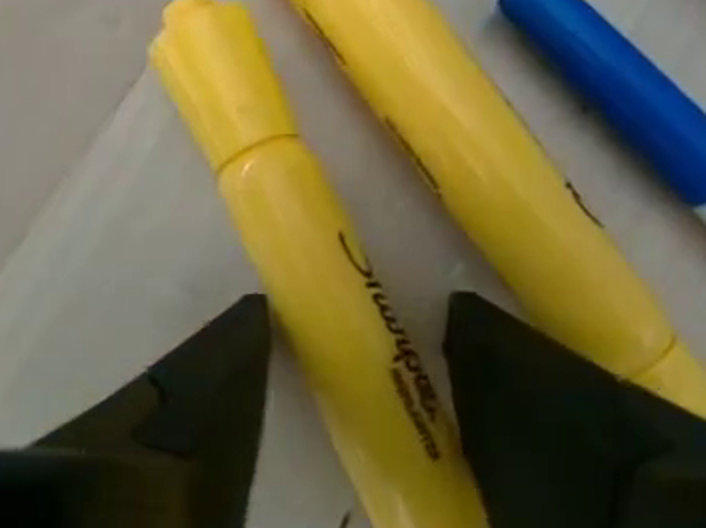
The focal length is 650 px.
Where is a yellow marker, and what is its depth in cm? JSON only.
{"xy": [391, 429], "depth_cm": 9.2}
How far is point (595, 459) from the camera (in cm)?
5.8
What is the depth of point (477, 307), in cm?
9.5
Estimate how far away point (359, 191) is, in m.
0.107
